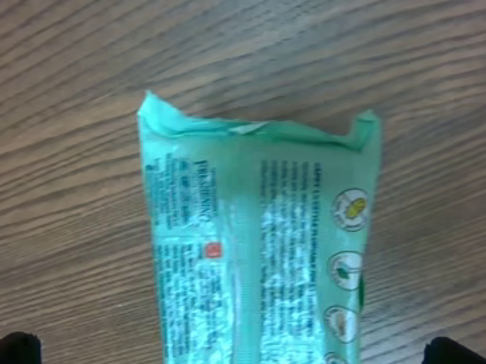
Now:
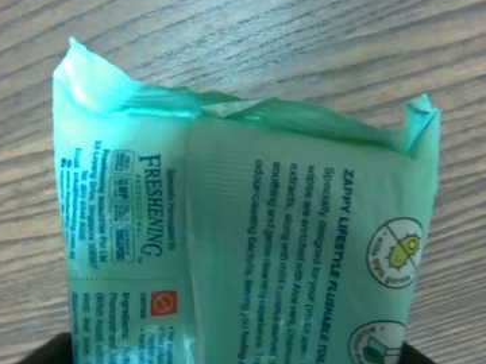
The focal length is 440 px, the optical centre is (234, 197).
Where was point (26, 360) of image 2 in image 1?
on the gripper
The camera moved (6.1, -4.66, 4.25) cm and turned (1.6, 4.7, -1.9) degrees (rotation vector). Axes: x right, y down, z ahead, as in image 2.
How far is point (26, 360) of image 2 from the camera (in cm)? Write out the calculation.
Same point in image 1: it moves with the camera, so can't triangulate
Estimated depth ≈ 7.8 cm
